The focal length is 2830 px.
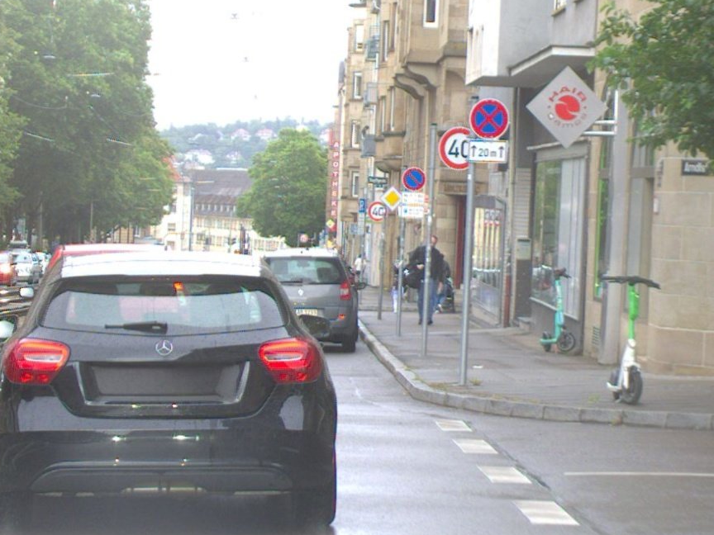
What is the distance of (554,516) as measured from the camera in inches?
591

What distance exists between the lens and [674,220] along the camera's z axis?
113 feet

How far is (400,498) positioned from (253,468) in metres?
2.64

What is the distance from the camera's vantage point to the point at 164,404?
44.7 ft

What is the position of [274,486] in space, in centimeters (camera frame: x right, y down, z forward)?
(-40, 104, 1357)

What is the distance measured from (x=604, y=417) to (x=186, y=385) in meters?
11.6

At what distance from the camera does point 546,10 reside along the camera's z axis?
1896 inches

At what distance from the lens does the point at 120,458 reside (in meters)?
13.5

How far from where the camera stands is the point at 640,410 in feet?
80.4

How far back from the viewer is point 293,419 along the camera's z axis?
1361cm

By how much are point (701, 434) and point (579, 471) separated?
407 cm

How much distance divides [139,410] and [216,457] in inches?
17.1

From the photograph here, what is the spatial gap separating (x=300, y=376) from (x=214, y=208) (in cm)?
91

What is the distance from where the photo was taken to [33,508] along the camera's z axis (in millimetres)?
13637

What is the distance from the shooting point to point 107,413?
13581 mm

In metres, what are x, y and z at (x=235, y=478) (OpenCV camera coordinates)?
(-0.58, 1.01, 13.58)

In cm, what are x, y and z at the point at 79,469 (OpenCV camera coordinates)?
(-133, 96, 1356)
